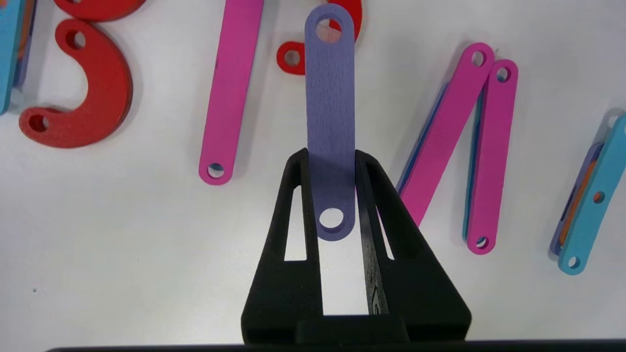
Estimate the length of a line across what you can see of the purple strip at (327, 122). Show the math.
True size ~ 1.8 cm
Edges: (307, 122), (354, 122)
Apparent size = 354 - 307 = 47 px
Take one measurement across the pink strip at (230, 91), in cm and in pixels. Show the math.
True size ~ 2.0 cm
Edges: (211, 88), (246, 94)
Apparent size = sqrt((246 - 211)**2 + (94 - 88)**2) = 36 px
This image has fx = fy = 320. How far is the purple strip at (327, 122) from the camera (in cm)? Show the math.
Depth = focal length * true size / apparent size = 320 * 1.8 / 47 = 12.3 cm
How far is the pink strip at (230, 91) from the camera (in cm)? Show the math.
Depth = focal length * true size / apparent size = 320 * 2.0 / 36 = 17.8 cm
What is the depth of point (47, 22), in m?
0.169
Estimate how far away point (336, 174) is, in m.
0.125
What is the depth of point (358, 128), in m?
0.201
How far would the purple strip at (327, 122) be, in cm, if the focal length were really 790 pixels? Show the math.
Depth = focal length * true size / apparent size = 790 * 1.8 / 47 = 30.3 cm
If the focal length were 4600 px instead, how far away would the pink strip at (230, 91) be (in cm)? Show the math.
Depth = focal length * true size / apparent size = 4600 * 2.0 / 36 = 255.6 cm
